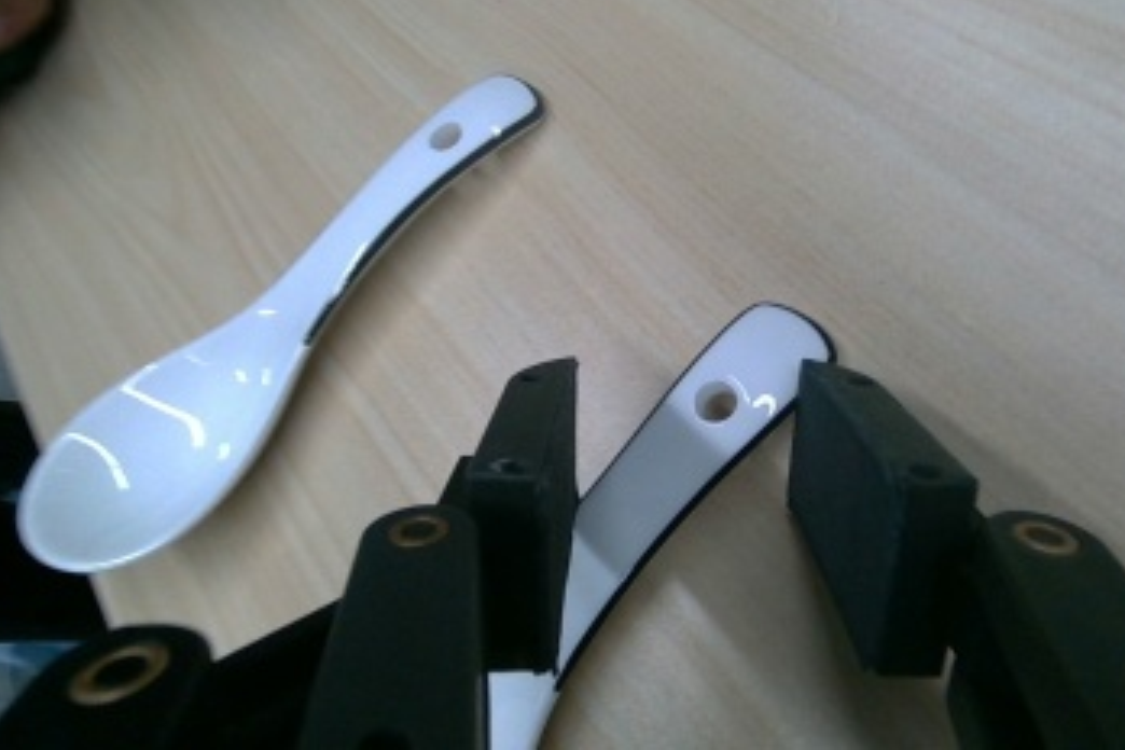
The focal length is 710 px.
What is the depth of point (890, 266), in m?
0.11
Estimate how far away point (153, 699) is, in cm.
5.0
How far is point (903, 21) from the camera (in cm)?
12.1
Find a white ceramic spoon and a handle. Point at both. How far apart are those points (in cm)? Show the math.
White ceramic spoon: pixel (143, 463), depth ≈ 14.6 cm
Handle: pixel (489, 111), depth ≈ 14.3 cm
Offset across the image ≈ 10.3 cm
Depth offset = 14.6 - 14.3 = 0.3 cm
Distance = sqrt(offset across the image^2 + depth offset^2) = sqrt(10.3^2 + 0.3^2) = 10.3 cm
